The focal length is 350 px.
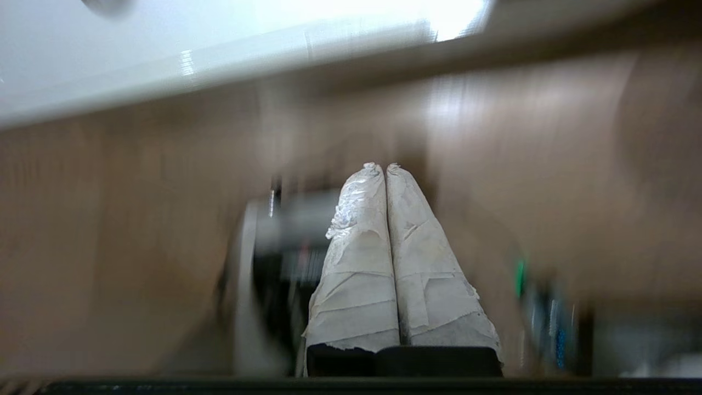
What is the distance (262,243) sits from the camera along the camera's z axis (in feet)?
2.927

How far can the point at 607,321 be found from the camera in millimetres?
953

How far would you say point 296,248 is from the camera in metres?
0.870

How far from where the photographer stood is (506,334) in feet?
3.326

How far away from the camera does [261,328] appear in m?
0.897

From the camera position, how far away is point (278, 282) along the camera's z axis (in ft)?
2.890

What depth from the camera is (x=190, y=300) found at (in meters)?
1.224
